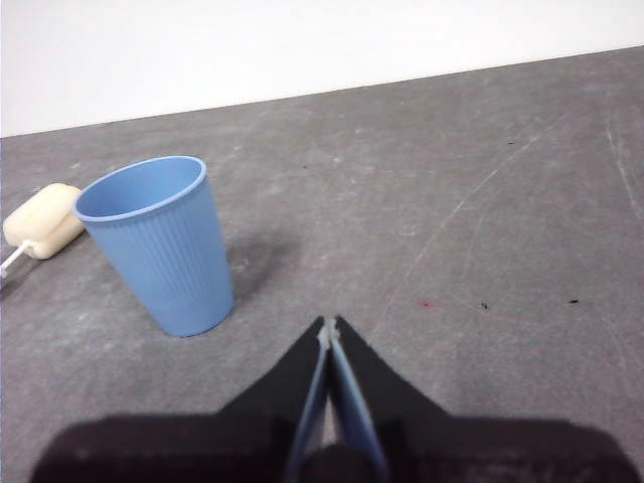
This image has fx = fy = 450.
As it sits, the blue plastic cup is 10.6cm tall.
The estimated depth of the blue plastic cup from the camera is 25.8cm.
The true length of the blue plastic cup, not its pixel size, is 12.1cm.
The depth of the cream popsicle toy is 43.2cm.
